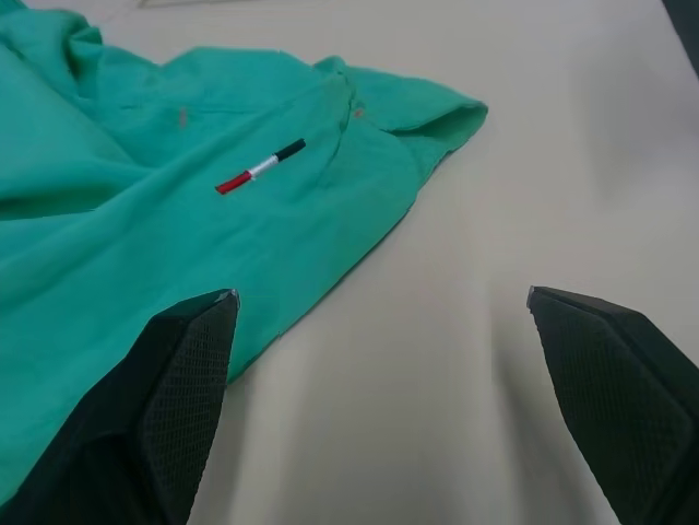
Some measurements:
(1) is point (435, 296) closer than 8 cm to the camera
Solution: nope
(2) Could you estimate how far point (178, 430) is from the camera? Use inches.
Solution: 2.7 in
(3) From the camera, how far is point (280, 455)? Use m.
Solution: 0.118 m
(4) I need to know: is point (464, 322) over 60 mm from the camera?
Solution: yep
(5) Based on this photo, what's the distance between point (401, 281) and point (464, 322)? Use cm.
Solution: 2.5 cm
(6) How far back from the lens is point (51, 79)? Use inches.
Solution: 8.7 in
